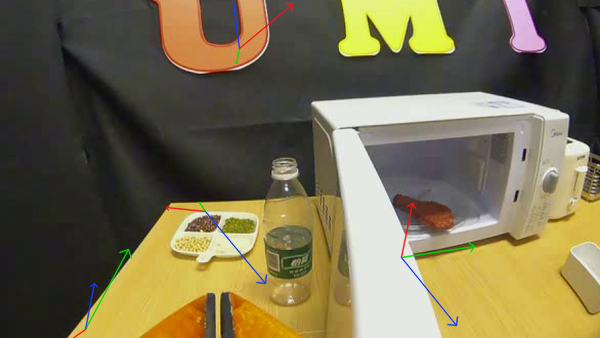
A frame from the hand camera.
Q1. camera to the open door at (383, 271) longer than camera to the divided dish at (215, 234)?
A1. Nope

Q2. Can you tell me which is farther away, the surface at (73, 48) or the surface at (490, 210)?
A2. The surface at (73, 48)

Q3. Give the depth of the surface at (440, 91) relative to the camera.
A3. 32.1 in

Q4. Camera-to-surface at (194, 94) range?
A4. 28.2 in

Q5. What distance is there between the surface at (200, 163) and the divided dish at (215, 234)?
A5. 10.3 in

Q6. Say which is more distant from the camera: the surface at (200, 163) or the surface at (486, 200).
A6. The surface at (200, 163)

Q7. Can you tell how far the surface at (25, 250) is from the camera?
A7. 20.6 in

